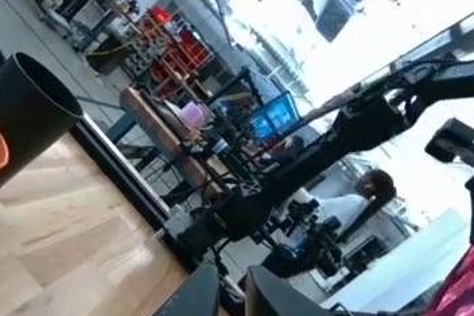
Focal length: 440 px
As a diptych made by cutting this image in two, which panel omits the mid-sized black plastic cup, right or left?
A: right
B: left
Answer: A
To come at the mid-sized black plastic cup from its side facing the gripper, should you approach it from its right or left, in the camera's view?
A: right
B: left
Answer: A
